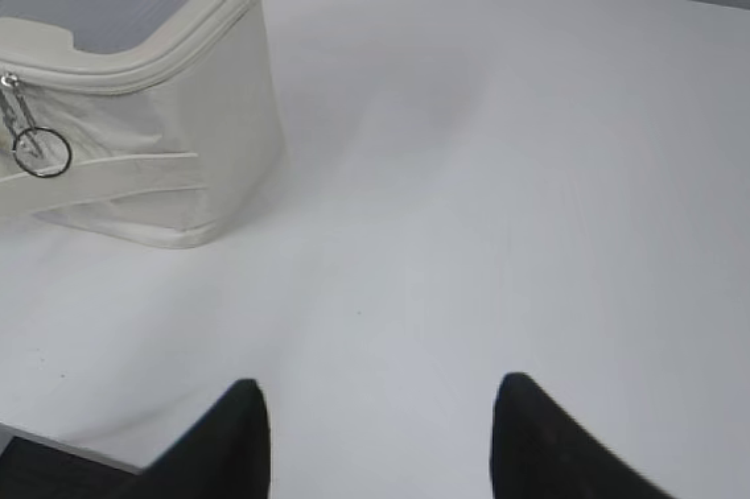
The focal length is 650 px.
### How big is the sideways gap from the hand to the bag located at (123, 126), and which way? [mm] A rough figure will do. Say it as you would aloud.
left by one hundred thirty-seven millimetres

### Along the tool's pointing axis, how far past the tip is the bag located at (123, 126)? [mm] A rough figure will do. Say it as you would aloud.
two hundred seventy millimetres

